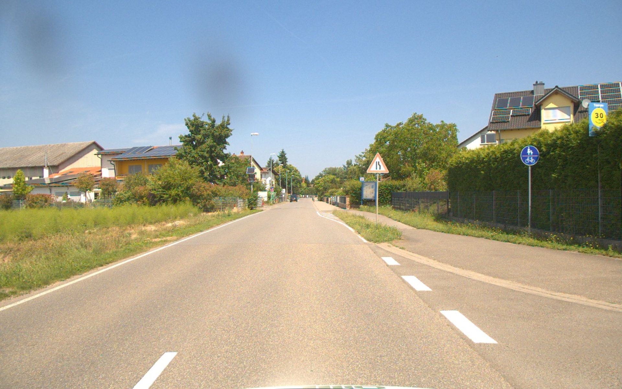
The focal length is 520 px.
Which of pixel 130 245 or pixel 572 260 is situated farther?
pixel 130 245

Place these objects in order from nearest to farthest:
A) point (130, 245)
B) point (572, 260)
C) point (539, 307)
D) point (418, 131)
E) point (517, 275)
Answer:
point (539, 307)
point (517, 275)
point (572, 260)
point (130, 245)
point (418, 131)

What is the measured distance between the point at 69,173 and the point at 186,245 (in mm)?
70481

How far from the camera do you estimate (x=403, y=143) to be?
57112 millimetres

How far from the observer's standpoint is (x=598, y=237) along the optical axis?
13701mm

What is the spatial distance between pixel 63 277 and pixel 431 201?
25.4 meters

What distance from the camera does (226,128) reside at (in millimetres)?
57442

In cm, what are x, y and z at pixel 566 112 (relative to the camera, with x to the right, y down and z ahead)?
(2176, -653, 4551)

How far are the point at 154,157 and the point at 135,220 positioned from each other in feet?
120

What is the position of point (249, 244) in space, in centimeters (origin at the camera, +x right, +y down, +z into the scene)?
(-199, 153, 1578)

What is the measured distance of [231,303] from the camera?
7361mm

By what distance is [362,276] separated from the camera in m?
9.95

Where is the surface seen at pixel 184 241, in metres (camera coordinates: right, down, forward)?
(-4.55, 1.65, 18.09)

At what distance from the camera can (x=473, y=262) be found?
11.7 meters

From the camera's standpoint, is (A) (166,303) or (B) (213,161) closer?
(A) (166,303)

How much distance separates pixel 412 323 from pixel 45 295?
5.99 m

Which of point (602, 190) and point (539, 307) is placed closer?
point (539, 307)

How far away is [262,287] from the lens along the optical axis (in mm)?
8728

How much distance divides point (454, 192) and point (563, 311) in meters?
20.6

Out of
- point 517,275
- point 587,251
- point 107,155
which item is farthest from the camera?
point 107,155

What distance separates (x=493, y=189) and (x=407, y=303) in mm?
15541

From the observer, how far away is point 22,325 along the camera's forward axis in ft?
21.0

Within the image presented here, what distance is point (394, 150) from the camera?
181ft
